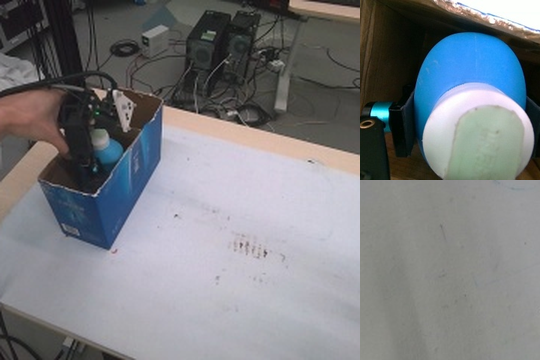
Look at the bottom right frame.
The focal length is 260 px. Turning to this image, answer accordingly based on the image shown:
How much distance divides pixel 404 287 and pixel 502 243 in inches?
4.01

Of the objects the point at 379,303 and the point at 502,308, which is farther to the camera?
the point at 502,308

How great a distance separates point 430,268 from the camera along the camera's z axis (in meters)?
0.233

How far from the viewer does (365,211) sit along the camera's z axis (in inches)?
8.57

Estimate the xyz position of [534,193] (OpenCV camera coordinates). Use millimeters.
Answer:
(83, -76, 267)

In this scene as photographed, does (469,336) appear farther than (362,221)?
Yes

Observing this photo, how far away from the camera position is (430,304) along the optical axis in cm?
23.1

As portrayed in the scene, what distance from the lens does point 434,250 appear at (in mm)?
234

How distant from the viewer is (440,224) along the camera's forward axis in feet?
0.777

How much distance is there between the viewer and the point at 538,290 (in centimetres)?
26.2

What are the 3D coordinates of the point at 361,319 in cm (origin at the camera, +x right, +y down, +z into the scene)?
(-7.5, 4.2, 21.3)

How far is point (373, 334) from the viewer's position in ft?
0.708

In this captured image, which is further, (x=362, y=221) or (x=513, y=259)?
(x=513, y=259)

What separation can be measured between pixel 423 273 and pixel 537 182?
0.147 metres

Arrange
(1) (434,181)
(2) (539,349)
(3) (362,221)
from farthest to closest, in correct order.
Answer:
1. (2) (539,349)
2. (1) (434,181)
3. (3) (362,221)

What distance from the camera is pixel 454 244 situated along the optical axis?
24.0cm

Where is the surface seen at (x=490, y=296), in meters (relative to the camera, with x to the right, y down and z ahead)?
(0.036, 0.024, 0.248)

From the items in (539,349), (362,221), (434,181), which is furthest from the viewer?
(539,349)

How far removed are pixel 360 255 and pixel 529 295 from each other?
162 mm

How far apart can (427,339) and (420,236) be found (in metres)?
0.091

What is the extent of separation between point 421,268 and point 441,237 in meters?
0.034

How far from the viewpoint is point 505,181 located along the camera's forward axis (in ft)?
0.847

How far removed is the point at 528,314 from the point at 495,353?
0.161 feet
